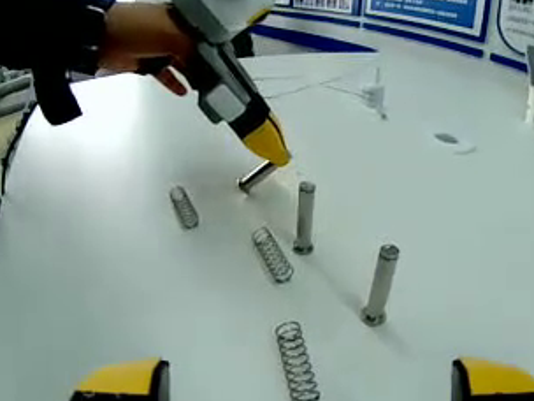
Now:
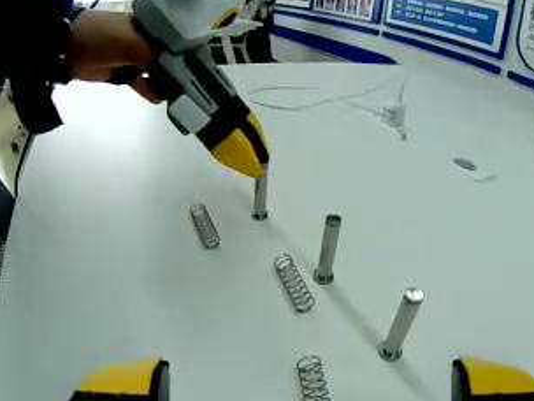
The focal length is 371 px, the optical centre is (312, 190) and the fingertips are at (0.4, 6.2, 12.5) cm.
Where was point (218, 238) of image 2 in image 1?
[197, 218]
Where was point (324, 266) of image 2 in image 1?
[302, 237]
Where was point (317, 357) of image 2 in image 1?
[296, 324]
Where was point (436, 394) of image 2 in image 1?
[419, 355]
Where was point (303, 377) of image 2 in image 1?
[282, 344]
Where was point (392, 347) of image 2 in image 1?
[375, 311]
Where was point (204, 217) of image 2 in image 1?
[184, 199]
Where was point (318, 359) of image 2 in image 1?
[298, 325]
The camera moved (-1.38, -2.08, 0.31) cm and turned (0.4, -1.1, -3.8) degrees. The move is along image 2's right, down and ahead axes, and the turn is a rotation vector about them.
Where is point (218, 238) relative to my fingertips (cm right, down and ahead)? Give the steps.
Same point in image 1: (197, 218)
Lens distortion: small
Corrected for the turn = (197, 218) rotated by (-0.4, 1.1, 3.8) degrees = (203, 213)
Disparity in y = 213 - 238 = -25 px
Pixels from centre = 213 - 190 = 23 px
Depth = (focal length * move down - pixels from centre * move ahead) / disparity = (371 * (-2.08) - 23 * 0.31) / (-25) = (-771.68 - 7.13) / (-25) = -778.81 / (-25) = 31.2 cm
Right of the camera ≈ -8.1 cm
Down from the camera ≈ 4.2 cm
Offset = (right, down, depth) - fingertips = (-8.1, 4.2, 31.2) - (0.4, 6.2, 12.5) = (-8.5, -2.0, 18.7) cm
Would the fingertips close on that exact spot? no
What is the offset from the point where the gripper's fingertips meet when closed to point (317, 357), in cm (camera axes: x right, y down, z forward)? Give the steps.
Same point in image 1: (296, 324)
Lens distortion: too large to triangulate
Estimated depth ≈ 20.8 cm
Right of the camera ≈ 0.3 cm
Down from the camera ≈ 10.1 cm
Offset = (right, down, depth) - fingertips = (0.3, 10.1, 20.8) - (0.4, 6.2, 12.5) = (-0.1, 3.9, 8.3) cm
Would the fingertips close on that exact spot? no
